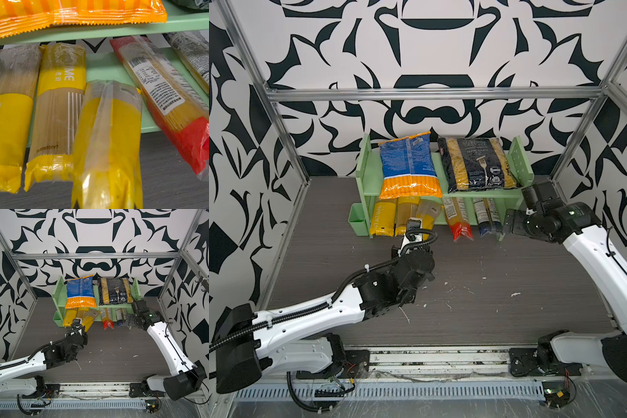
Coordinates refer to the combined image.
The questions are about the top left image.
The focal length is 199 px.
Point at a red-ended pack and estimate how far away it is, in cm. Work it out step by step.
Pixel: (174, 109)
Endpoints: (154, 119), (192, 90)
Size in pixels = sqrt((192 - 154)^2 + (119 - 90)^2) = 48 px
Real size ≈ 6.7 cm
Distance = focal length * real size / size in pixels = 199 * 6.7 / 48 = 27.8 cm
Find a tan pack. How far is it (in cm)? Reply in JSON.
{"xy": [60, 109], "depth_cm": 26.9}
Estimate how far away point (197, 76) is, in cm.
34.4
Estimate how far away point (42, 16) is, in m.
0.15
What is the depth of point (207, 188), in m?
0.35
